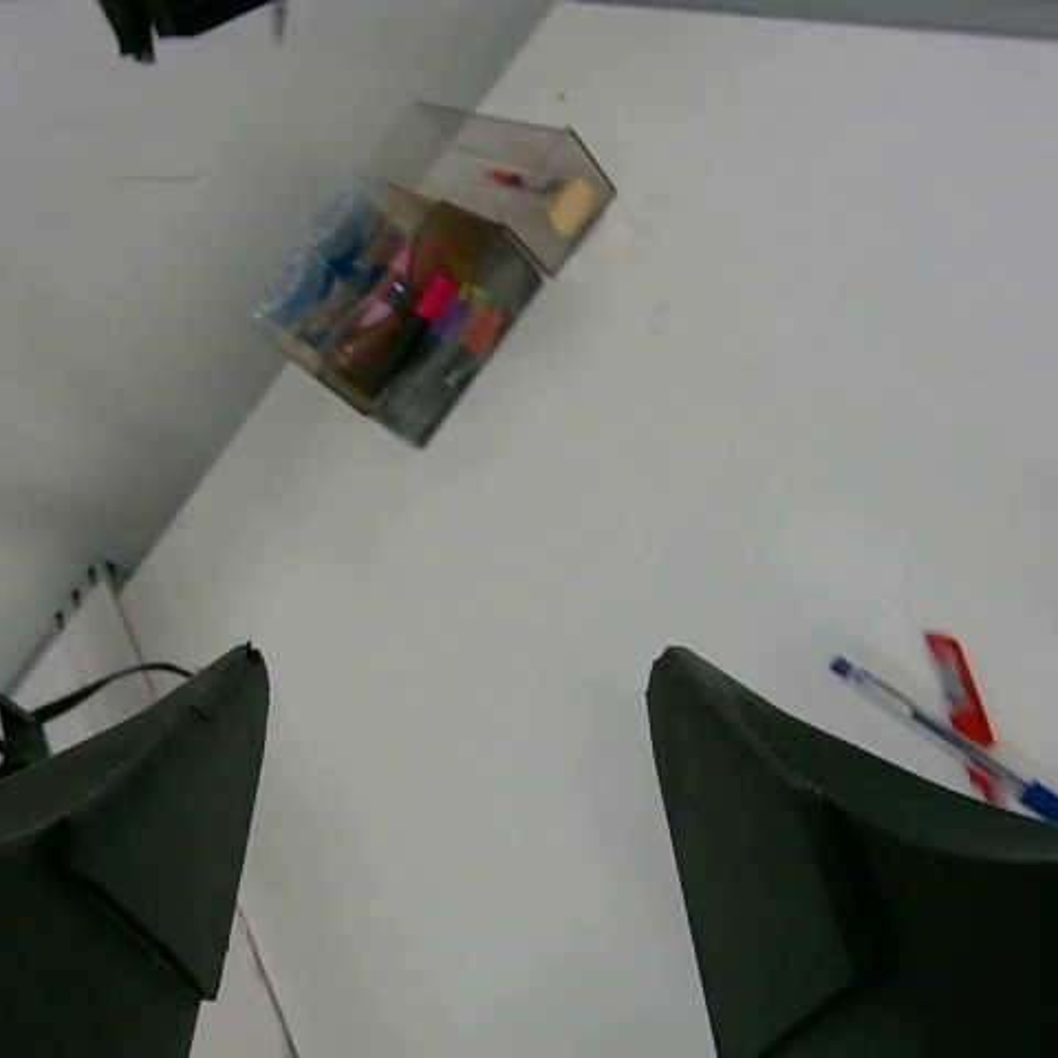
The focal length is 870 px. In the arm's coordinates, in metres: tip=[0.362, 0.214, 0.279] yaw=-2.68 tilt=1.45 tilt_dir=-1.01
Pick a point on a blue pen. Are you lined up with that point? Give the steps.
Blue pen: pixel (902, 706)
Spot straight below the gripper: (903, 894)
Error right in the picture: about 0.020 m
Error up in the picture: about 0.072 m
Picture right, in the arm's axes = (cos(yaw), sin(yaw)) = (cos(-2.68), sin(-2.68)) = (-0.895, -0.445)
Picture up, in the arm's axes = (-sin(yaw), cos(yaw)) = (0.445, -0.895)
Move = error right * picture right + error up * picture up = 0.020 * (-0.895, -0.445) + 0.072 * (0.445, -0.895) = (0.014, -0.073) m
New position = tip + move = (0.362, 0.214) + (0.014, -0.073) = (0.376, 0.141) m
Distance to move = sqrt(0.014^2 + (-0.073)^2) = 0.074 m
Lined up (within 0.02 m)? 0.074 >= 0.02, so no
